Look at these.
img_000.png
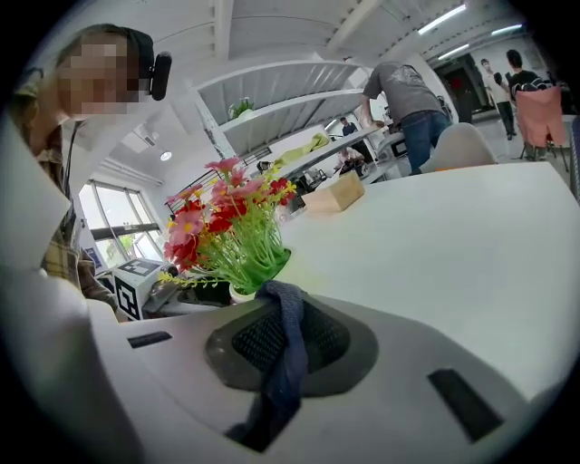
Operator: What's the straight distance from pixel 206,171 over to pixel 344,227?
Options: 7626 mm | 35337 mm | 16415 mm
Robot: 7626 mm
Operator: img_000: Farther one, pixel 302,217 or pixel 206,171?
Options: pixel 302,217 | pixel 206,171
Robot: pixel 206,171
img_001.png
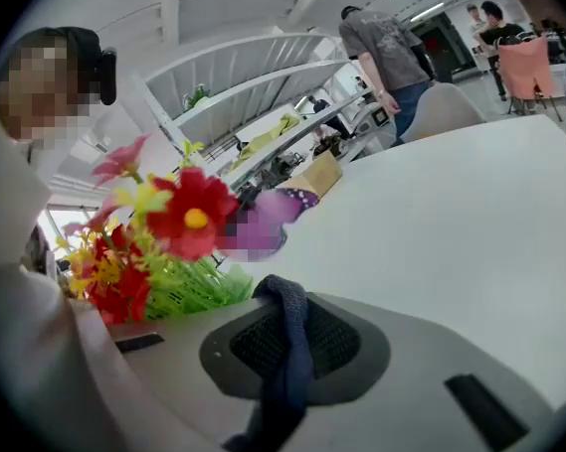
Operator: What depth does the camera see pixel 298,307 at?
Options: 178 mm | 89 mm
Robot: 89 mm
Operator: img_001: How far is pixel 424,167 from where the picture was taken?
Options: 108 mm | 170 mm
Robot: 170 mm
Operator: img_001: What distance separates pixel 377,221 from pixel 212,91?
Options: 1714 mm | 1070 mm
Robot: 1714 mm
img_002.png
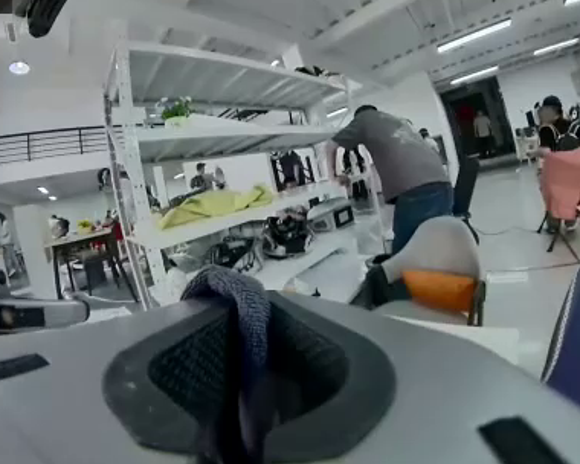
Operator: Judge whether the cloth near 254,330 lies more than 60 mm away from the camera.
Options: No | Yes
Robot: Yes
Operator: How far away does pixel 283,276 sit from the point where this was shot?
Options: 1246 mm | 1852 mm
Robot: 1246 mm
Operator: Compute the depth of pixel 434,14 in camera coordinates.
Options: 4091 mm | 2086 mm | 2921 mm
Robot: 2086 mm
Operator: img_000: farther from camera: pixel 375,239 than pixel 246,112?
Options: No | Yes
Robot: No
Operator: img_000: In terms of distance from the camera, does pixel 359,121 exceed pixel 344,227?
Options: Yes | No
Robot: Yes
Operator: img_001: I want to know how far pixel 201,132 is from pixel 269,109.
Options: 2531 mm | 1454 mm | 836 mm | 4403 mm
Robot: 836 mm
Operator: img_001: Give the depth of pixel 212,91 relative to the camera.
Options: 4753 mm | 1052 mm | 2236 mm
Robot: 1052 mm
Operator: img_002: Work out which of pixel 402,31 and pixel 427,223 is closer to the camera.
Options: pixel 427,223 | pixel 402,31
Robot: pixel 427,223
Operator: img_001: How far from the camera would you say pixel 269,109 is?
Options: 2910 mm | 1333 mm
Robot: 1333 mm
